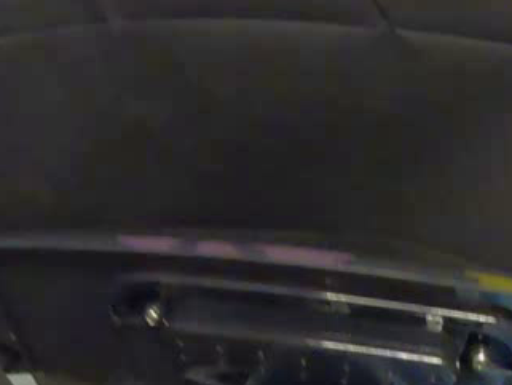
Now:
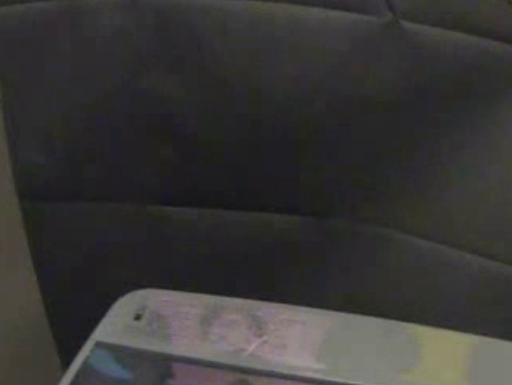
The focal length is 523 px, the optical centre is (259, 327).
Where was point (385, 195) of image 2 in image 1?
[396, 214]
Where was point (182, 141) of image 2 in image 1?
[181, 168]
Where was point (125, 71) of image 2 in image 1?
[111, 102]
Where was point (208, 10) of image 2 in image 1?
[184, 32]
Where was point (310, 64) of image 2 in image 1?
[303, 83]
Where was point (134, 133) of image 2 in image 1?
[132, 162]
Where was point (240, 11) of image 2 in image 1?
[219, 31]
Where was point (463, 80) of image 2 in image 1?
[475, 91]
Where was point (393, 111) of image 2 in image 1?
[398, 128]
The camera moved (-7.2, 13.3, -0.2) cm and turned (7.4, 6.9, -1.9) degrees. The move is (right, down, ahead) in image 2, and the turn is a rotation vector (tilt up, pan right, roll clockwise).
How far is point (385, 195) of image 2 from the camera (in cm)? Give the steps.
In image 1: (396, 214)
Lens distortion: too large to triangulate
Estimated depth ≈ 70.4 cm
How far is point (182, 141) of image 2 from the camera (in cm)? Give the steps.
In image 1: (181, 168)
Lens distortion: too large to triangulate
Estimated depth ≈ 67.6 cm
